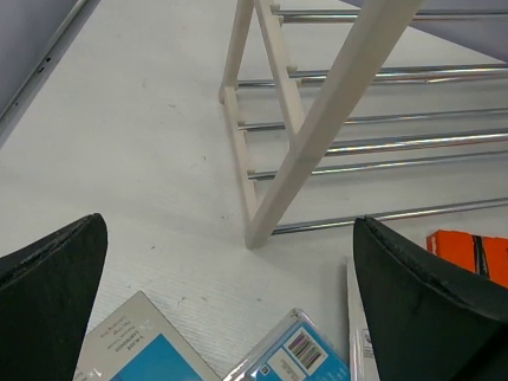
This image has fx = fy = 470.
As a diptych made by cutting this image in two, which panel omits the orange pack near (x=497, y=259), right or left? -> left
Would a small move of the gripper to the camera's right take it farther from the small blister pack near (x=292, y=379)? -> no
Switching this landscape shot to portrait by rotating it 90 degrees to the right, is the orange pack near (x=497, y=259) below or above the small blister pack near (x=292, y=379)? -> below
